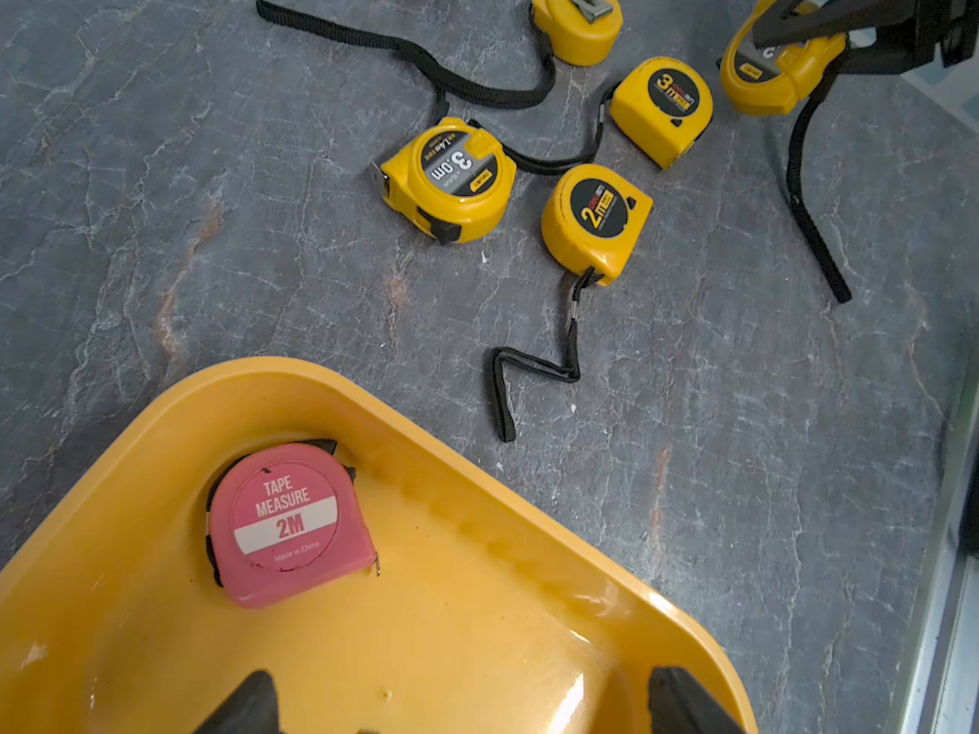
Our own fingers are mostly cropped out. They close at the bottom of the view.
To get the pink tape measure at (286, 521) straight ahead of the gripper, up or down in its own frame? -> Down.
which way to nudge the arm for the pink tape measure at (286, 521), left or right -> Left.
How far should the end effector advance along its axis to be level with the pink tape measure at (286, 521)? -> 101 mm.
